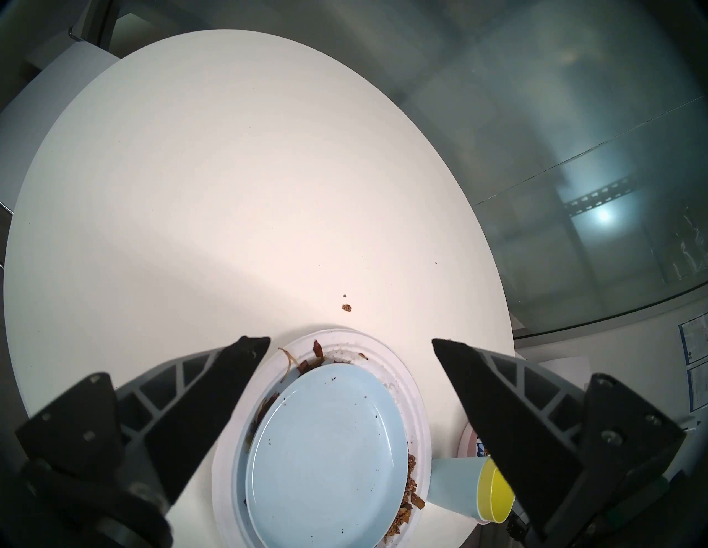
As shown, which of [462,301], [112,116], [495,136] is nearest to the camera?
[112,116]

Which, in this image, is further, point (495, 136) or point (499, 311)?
point (495, 136)

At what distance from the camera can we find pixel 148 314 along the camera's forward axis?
0.600 feet

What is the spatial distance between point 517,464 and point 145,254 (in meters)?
0.25

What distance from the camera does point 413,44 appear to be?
0.61 meters

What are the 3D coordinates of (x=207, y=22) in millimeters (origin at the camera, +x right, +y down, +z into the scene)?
(-422, -726, 614)

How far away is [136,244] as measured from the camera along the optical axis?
0.19 metres

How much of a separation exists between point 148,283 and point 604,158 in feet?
3.67

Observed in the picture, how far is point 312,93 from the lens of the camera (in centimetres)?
41.1

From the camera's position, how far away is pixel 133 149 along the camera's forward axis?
0.21m

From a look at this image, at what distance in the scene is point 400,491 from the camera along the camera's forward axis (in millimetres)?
259

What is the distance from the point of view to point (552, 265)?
1.13 meters

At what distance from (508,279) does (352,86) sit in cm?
116.4

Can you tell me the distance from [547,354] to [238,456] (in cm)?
207.6

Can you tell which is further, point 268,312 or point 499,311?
point 499,311

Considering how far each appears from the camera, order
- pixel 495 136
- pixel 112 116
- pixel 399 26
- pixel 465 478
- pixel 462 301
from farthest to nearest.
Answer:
1. pixel 495 136
2. pixel 399 26
3. pixel 462 301
4. pixel 465 478
5. pixel 112 116

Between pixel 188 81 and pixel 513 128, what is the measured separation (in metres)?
0.82

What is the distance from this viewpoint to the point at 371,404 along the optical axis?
0.29m

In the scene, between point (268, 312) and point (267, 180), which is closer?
point (268, 312)

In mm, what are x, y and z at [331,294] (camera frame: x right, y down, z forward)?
(-24, 25, 309)

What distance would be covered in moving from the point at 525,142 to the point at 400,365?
799mm

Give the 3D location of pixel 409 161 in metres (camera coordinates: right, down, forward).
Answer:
(0.123, -0.239, 0.567)

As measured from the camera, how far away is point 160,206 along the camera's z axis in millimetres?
212
